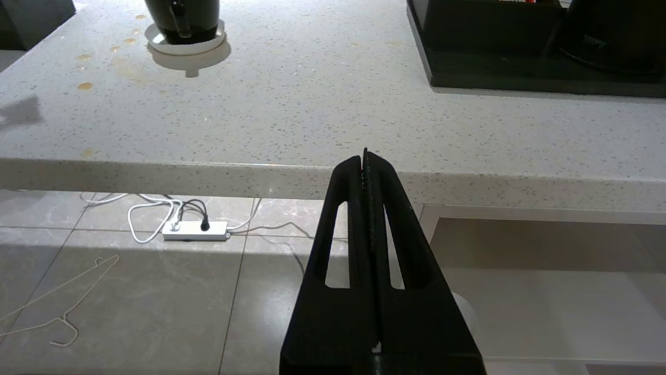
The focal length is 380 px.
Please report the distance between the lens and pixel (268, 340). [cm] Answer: approx. 108.3 centimetres
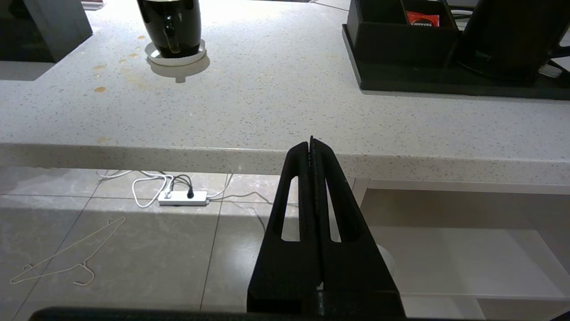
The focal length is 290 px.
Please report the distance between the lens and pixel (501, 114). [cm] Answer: approx. 38.2 centimetres
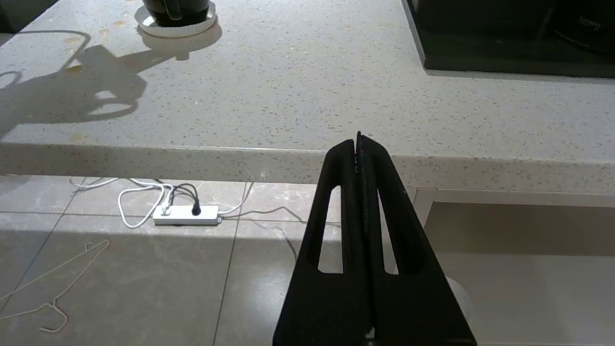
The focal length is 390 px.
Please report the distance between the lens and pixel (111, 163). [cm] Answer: approx. 31.5 centimetres
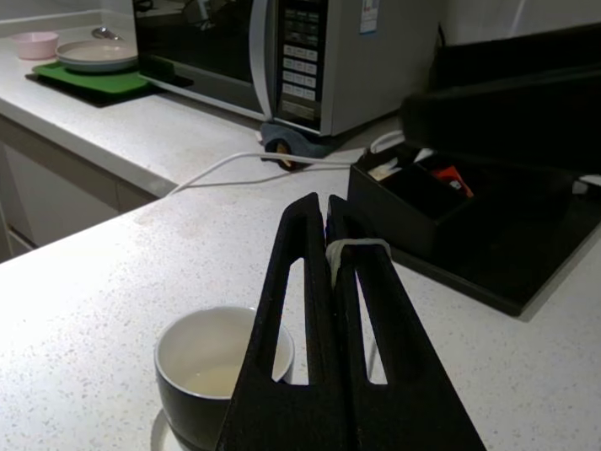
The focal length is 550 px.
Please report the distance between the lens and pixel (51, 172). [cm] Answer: approx. 110.6 centimetres
